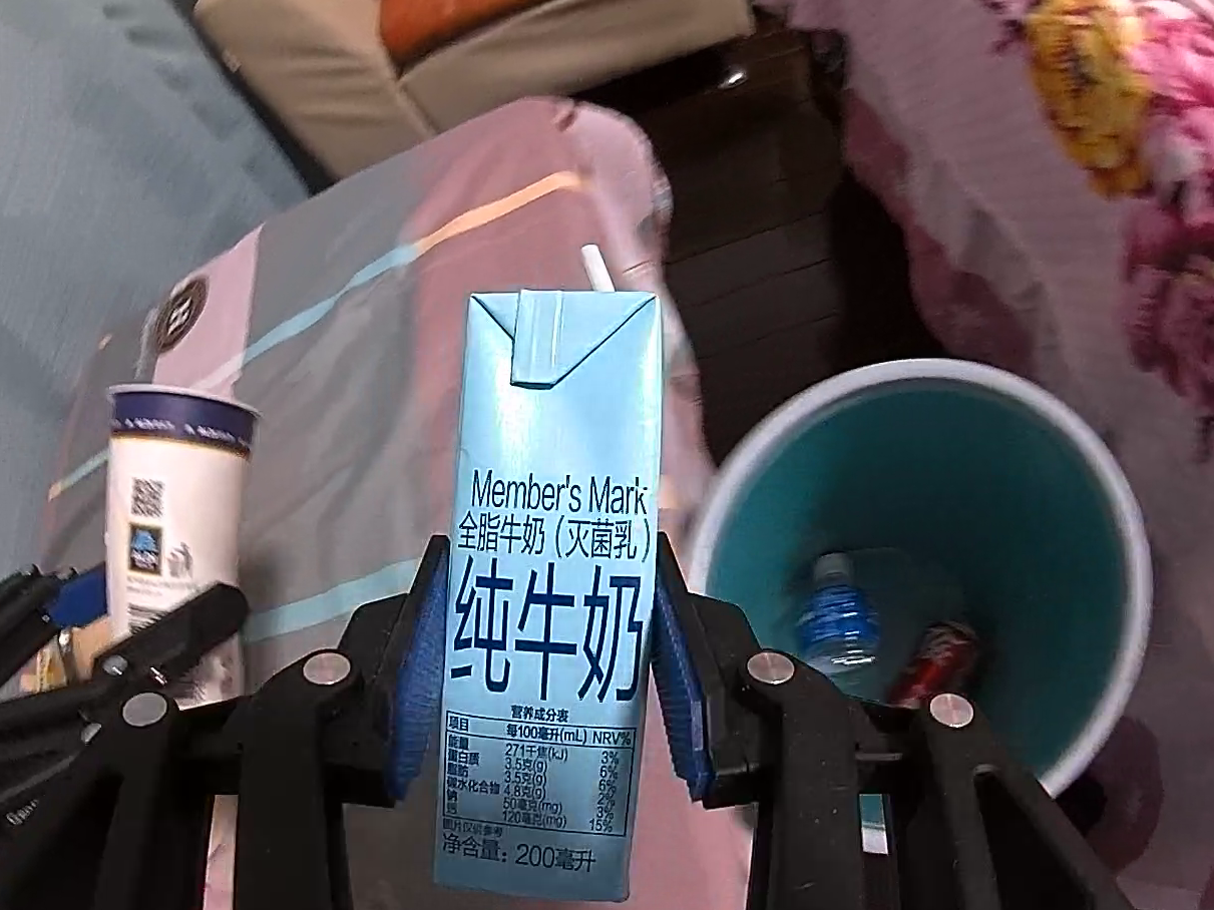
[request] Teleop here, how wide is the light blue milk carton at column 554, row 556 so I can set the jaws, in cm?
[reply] Roughly 3.6 cm.
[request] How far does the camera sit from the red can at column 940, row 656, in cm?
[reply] Roughly 34.9 cm.
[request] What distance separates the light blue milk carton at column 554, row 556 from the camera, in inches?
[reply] Roughly 4.1 in.
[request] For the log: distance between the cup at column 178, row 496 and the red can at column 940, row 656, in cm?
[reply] Roughly 46.3 cm.
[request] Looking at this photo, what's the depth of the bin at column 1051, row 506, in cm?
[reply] Roughly 24.6 cm.
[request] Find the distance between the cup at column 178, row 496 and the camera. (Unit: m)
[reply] Roughly 0.164 m.
